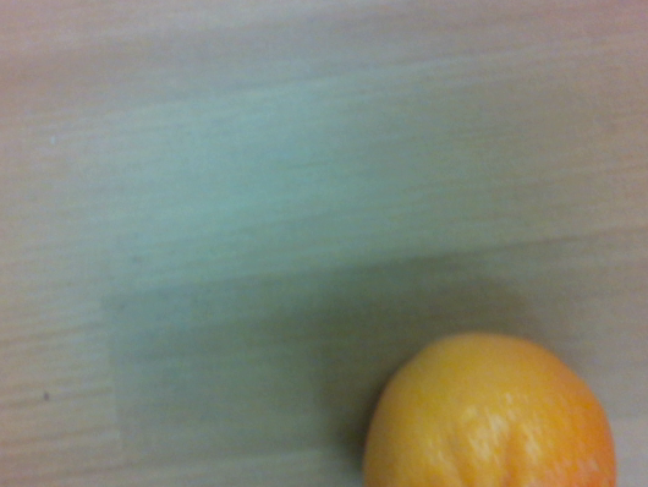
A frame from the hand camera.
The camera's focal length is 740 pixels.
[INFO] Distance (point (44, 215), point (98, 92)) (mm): 31
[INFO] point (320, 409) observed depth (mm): 176
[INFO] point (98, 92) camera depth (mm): 169
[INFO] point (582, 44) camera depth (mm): 169
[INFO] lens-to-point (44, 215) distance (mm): 171
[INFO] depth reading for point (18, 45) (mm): 168
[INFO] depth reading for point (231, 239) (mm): 172
